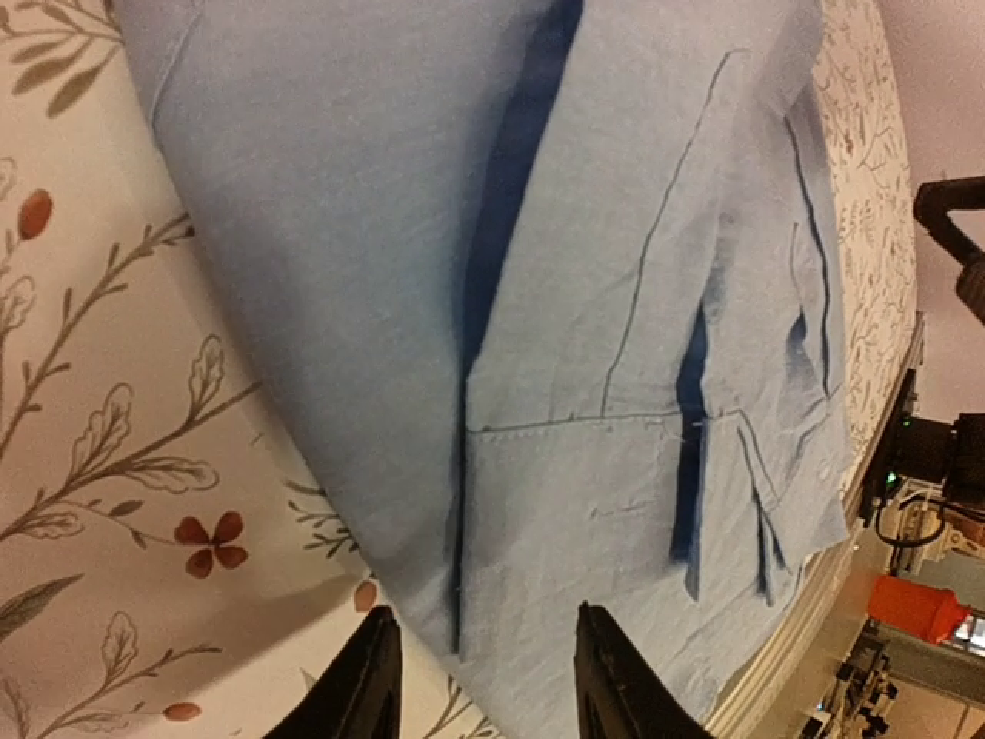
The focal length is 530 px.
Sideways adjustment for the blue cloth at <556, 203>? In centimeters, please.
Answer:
right: 1.4
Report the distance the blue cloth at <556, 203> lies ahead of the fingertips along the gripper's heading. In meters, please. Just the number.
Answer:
0.050
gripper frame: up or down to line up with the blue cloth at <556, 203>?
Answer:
up
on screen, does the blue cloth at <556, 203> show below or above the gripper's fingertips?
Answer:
above
